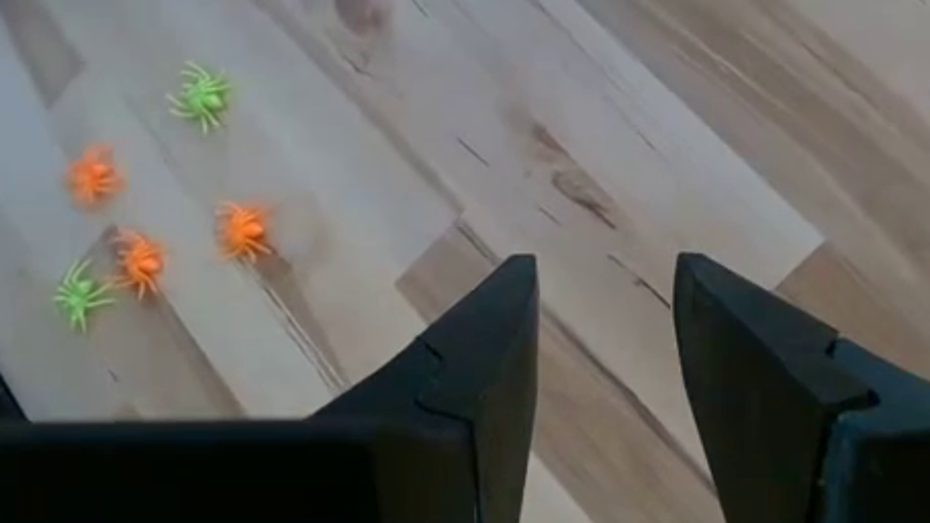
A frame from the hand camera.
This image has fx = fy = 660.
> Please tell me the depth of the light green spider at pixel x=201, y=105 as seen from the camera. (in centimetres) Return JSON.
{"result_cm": 30.2}
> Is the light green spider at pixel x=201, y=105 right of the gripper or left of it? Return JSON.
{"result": "left"}
